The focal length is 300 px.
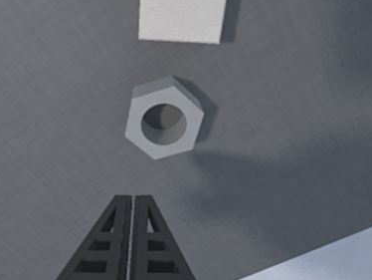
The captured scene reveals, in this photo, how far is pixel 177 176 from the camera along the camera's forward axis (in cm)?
16.9

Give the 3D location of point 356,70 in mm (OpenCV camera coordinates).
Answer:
(79, -32, 152)

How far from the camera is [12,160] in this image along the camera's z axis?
15.2 centimetres

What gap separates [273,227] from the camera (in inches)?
7.64

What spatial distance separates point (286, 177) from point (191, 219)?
0.195ft

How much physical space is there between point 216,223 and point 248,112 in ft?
0.243

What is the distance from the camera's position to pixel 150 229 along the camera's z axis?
18.5 cm

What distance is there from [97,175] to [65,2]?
89 millimetres

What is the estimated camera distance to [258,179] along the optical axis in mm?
176

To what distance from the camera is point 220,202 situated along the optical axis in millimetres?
181

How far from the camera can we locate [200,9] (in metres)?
0.115

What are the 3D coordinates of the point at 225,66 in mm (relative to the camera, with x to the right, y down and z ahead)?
(18, -34, 143)

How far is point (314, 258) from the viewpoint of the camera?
0.694 ft
